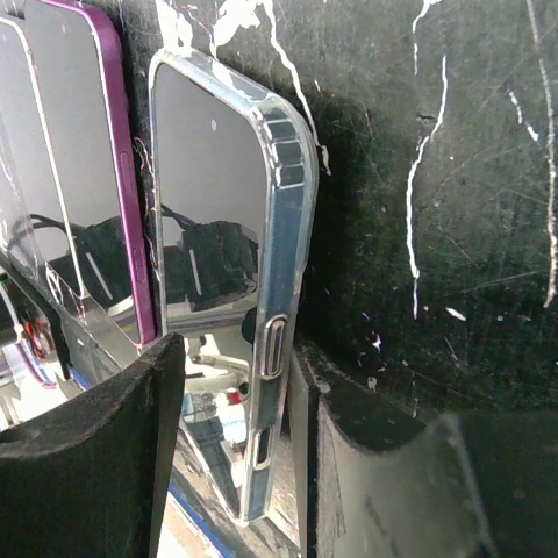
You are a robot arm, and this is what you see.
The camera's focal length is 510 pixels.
The phone at x=233, y=144 lies ahead of the gripper tips, along the gripper axis, by two centimetres.
